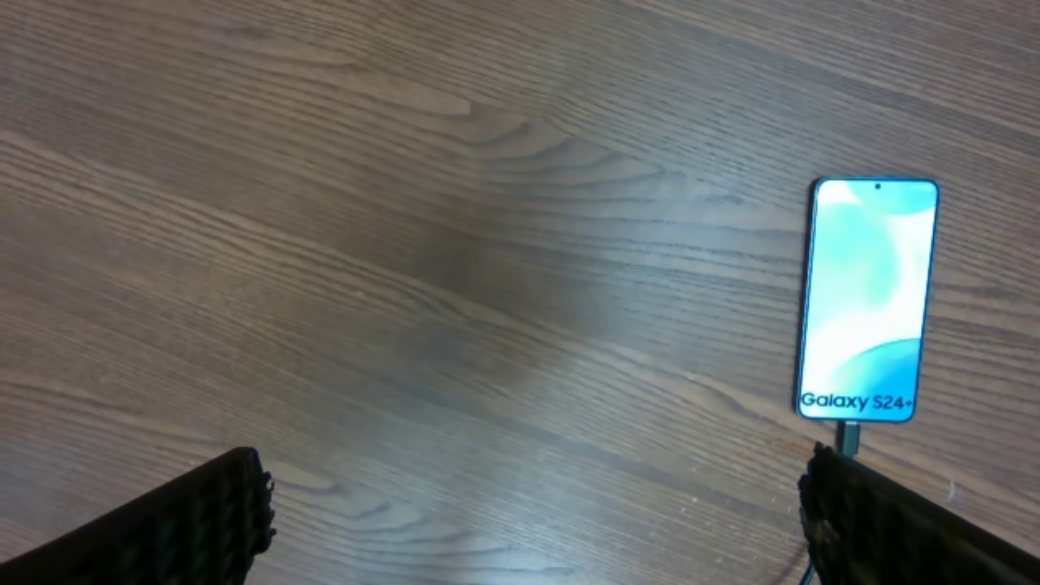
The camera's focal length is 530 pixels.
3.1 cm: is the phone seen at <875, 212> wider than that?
Yes
